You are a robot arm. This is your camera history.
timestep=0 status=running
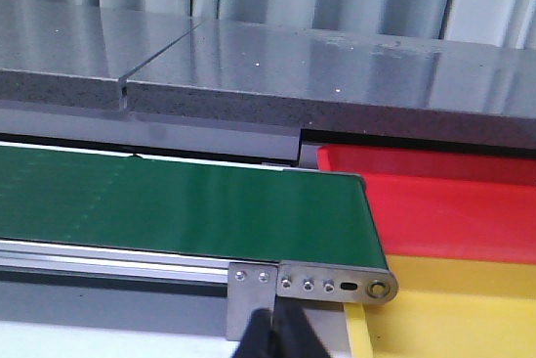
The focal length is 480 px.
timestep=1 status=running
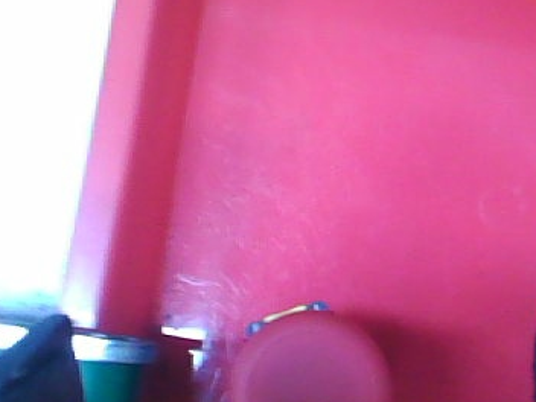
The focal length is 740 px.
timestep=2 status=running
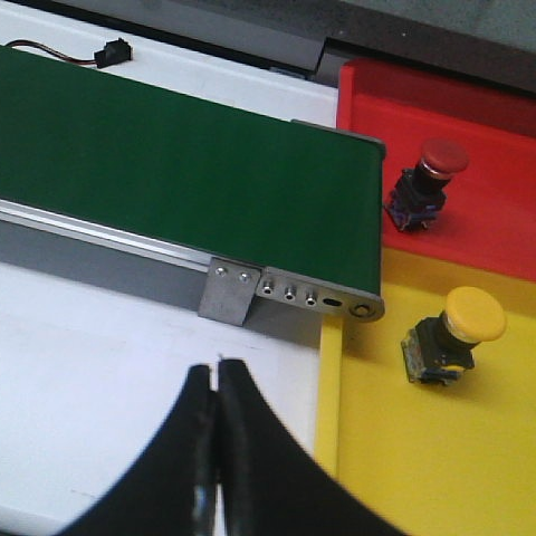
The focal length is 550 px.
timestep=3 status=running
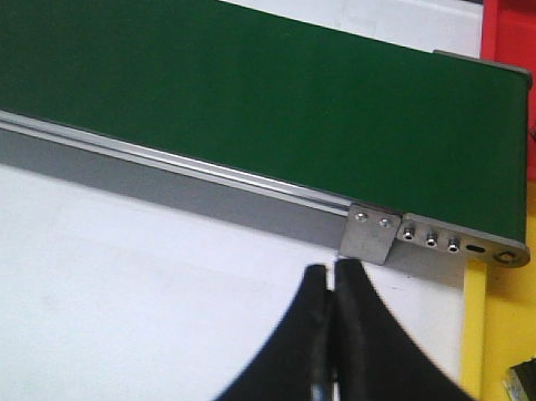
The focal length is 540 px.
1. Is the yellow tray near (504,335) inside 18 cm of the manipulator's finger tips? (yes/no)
No
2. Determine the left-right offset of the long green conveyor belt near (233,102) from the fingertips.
Probably 6.8 cm to the left.
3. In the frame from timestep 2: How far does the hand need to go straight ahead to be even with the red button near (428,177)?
32.6 cm forward.
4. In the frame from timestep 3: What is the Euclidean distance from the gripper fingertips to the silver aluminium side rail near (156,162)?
26.8 cm away.
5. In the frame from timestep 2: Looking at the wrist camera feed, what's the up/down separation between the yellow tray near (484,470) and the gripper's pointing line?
It's 18.2 cm down.
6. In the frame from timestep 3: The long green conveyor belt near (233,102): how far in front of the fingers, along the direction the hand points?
27.1 cm.
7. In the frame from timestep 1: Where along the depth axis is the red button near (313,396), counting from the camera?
I'd estimate 17.5 cm.
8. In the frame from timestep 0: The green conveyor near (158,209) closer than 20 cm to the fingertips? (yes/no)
No
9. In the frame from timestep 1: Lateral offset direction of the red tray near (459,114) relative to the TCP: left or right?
Right, that's it.
